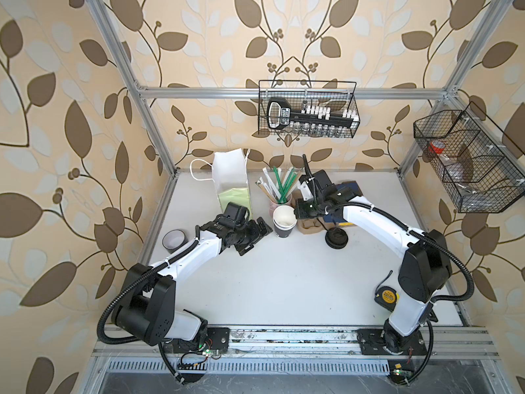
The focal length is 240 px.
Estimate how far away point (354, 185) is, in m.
1.105
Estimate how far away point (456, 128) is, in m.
0.856
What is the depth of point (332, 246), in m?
0.956
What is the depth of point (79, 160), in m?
0.692
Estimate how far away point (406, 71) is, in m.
0.882
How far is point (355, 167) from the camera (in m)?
1.250
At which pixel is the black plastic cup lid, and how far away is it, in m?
(336, 238), 0.963 m
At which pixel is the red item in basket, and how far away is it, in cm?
(436, 146), 89.0 cm
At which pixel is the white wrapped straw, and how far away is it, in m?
(273, 185), 0.980 m
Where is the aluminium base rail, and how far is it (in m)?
(455, 351), 0.741 m
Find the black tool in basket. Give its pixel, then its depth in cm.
(280, 116), 86.1 cm
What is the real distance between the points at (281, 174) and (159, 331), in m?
0.670
